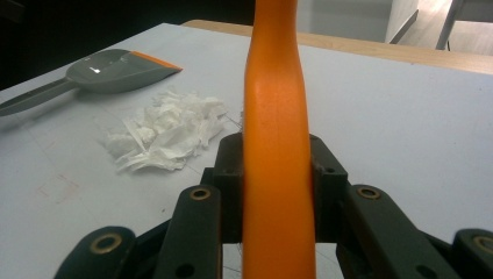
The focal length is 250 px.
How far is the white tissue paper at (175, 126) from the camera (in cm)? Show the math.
Real size ≈ 13.4 cm
Opposite edges: (118, 168), (216, 97)
Size in pixels = √((216 − 118)² + (168 − 97)²) = 121 px
Distance from the camera = focal length × real size / size in pixels = 250 × 13.4 / 121 = 27.7 cm
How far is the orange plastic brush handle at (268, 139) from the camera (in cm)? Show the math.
Real size ≈ 2.1 cm
Opposite edges: (244, 139), (308, 139)
Size in pixels = 308 − 244 = 64 px
Distance from the camera = focal length × real size / size in pixels = 250 × 2.1 / 64 = 8.2 cm
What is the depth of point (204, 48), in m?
0.495
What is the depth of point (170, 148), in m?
0.266
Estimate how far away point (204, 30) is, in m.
0.573
